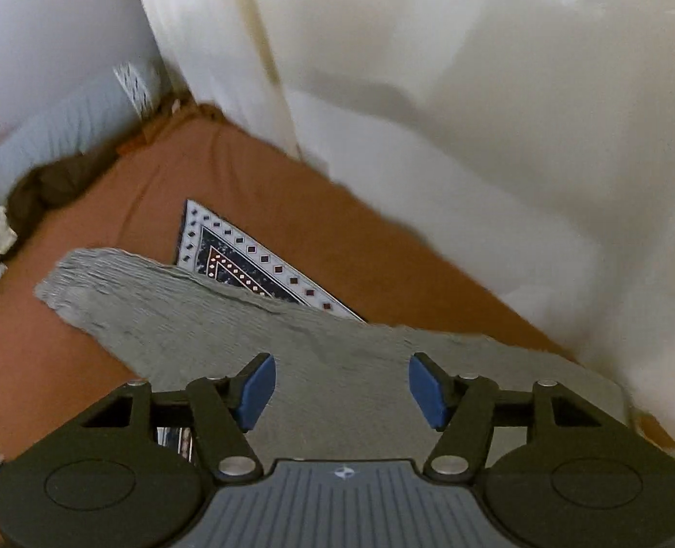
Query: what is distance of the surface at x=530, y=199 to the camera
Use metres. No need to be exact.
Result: ~0.24 metres.
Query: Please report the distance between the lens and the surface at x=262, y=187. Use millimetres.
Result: ~426 millimetres.
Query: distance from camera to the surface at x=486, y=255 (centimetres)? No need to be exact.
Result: ~31 centimetres.
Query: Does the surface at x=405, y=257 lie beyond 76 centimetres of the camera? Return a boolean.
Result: False
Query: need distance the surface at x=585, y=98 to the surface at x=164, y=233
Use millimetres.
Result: ~420 millimetres.
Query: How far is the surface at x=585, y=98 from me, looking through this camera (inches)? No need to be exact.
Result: ~6 inches.
